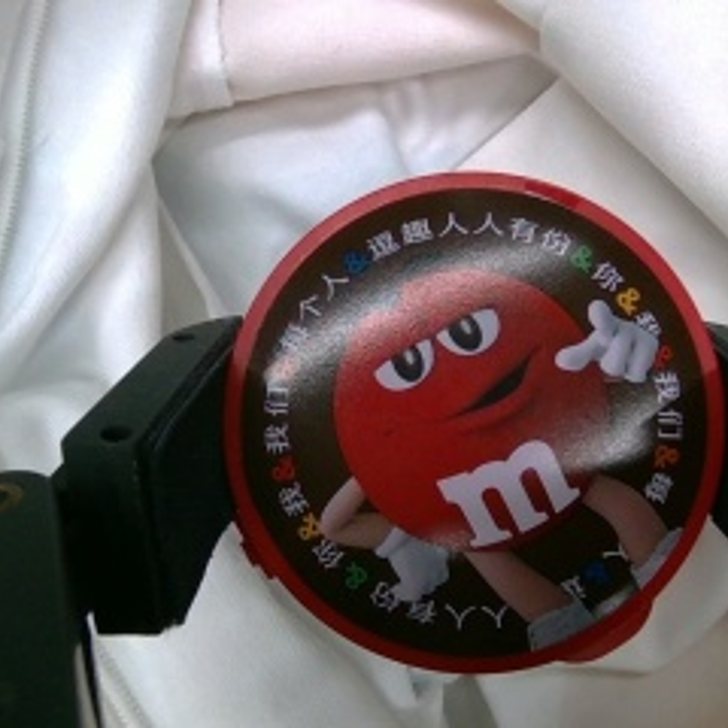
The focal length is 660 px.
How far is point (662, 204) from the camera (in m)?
0.19
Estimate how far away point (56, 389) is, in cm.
16.1
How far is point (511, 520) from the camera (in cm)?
8.4
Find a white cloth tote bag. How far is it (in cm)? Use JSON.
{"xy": [83, 153], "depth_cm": 15.9}
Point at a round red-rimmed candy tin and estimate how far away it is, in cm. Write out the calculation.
Position in the image: (477, 432)
Endpoints: (460, 173), (489, 673)
Apparent size = √((489 - 460)² + (673 - 173)²) = 501 px
Physical size ≈ 6.4 cm
Depth = focal length × physical size / apparent size = 660 × 6.4 / 501 = 8.4 cm
